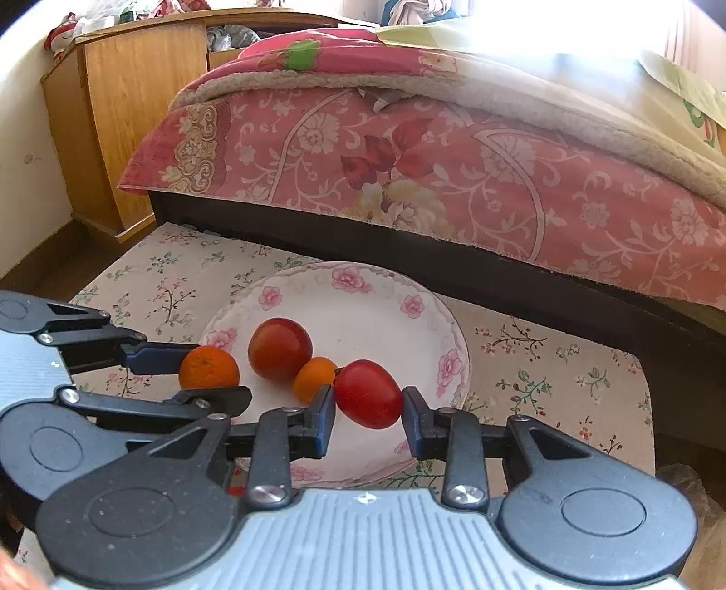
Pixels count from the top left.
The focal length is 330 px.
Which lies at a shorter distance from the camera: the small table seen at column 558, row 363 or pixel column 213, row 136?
Going with the small table seen at column 558, row 363.
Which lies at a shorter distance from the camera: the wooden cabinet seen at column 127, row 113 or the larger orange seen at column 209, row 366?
Going with the larger orange.
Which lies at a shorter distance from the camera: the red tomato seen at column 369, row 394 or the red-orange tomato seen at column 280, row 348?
Going with the red tomato.
